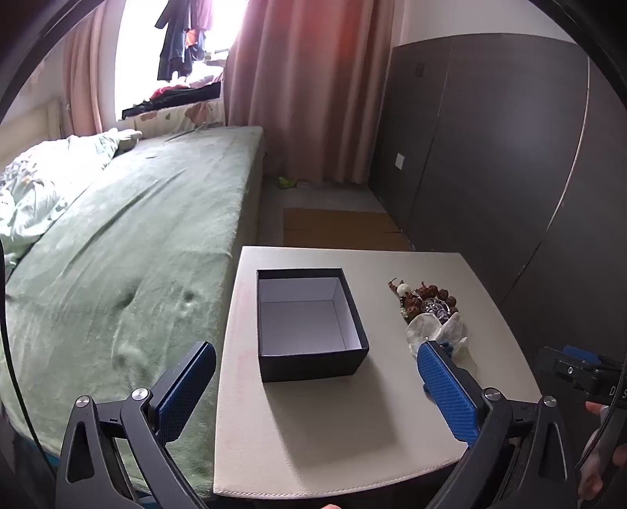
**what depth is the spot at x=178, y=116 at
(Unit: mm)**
1228mm

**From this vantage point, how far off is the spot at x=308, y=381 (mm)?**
239mm

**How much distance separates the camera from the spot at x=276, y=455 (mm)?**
174mm

